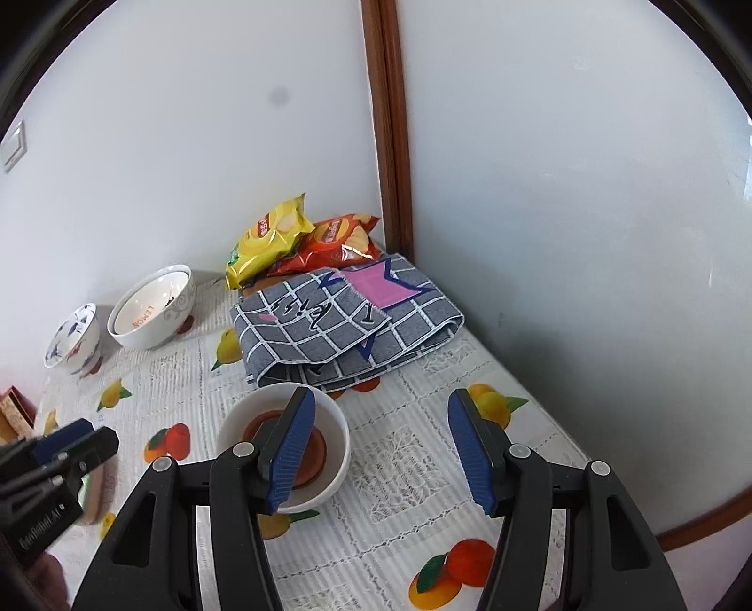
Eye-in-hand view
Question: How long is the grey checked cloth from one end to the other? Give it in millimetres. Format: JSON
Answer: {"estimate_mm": 245}

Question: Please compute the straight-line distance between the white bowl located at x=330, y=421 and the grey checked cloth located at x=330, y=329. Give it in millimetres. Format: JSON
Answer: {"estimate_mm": 135}

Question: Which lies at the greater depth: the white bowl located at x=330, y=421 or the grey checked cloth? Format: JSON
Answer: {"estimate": "grey checked cloth"}

